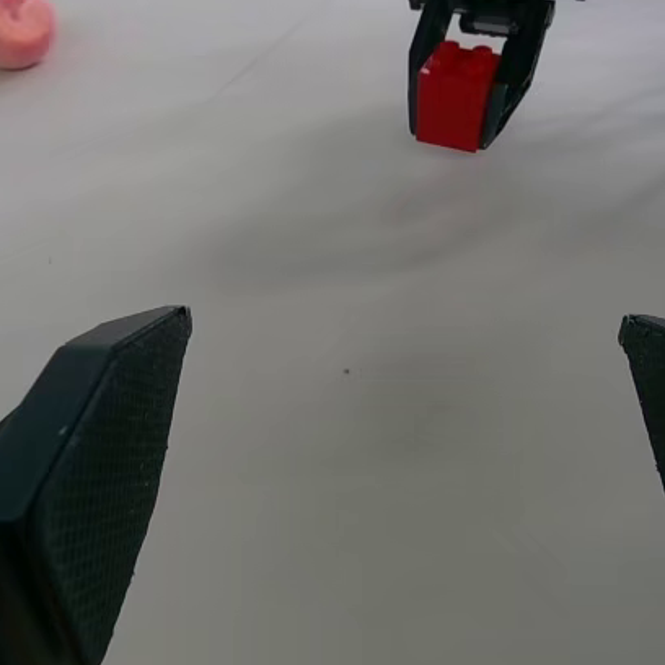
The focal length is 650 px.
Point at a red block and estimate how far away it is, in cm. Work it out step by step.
Position in the image: (457, 74)
Endpoints: (441, 146), (463, 49)
Apparent size = sqrt((463 - 441)^2 + (146 - 49)^2) = 99 px
Physical size ≈ 4.7 cm
Distance from the camera = focal length * physical size / apparent size = 650 * 4.7 / 99 = 30.9 cm
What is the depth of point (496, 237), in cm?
28.7
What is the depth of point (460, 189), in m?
0.317
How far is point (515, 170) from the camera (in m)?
0.326
